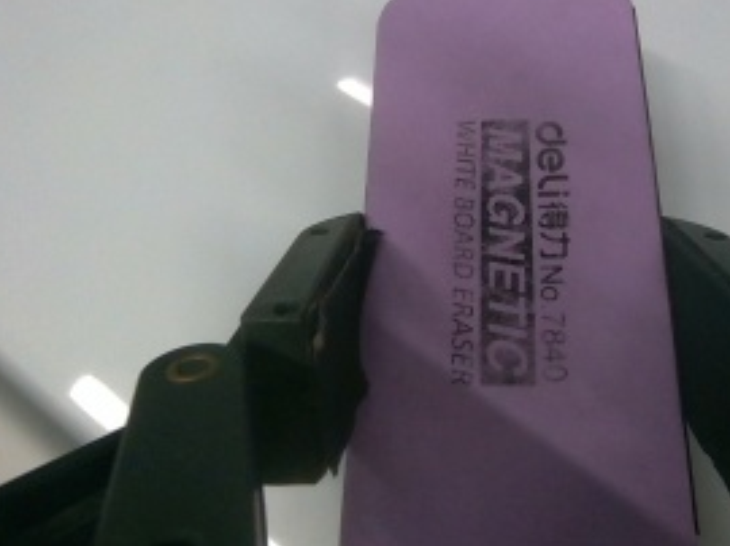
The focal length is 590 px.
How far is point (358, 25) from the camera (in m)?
0.154
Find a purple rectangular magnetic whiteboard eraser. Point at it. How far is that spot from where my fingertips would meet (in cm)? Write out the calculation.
Where the fingertips would meet: pixel (497, 266), depth ≈ 11.2 cm
Purple rectangular magnetic whiteboard eraser: pixel (517, 450), depth ≈ 7.7 cm
Ahead = object depth - fingertip depth = 7.7 - 11.2 = -3.5 cm
Right of the fingertips ≈ 0.0 cm
Down from the fingertips ≈ 2.2 cm
Distance = √(ahead² + right² + down²) = √((-3.5)² + 0.0² + 2.2²) = 4.1 cm
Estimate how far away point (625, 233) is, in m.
0.085
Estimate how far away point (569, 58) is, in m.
0.095
